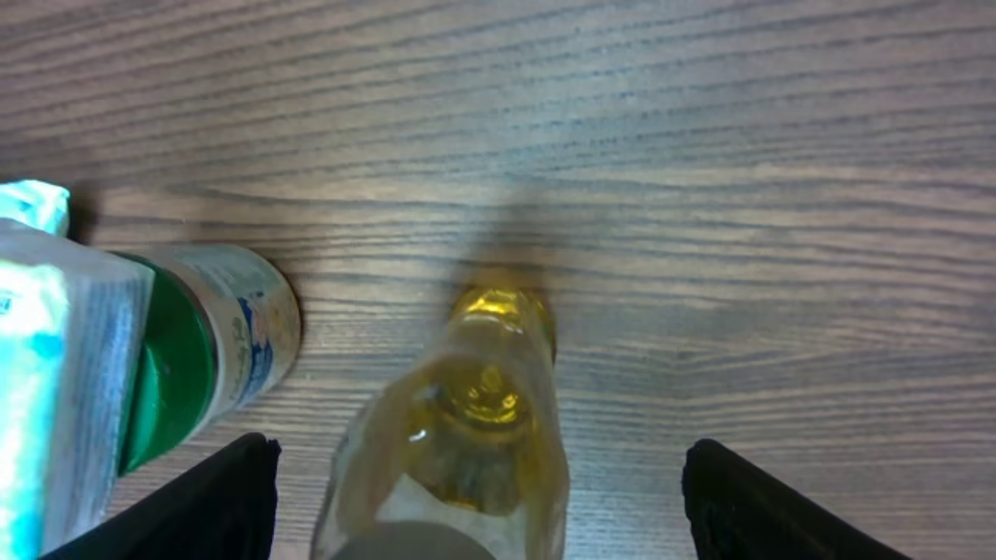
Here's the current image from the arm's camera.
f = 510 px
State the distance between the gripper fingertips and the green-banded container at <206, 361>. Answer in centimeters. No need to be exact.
10 cm in a straight line.

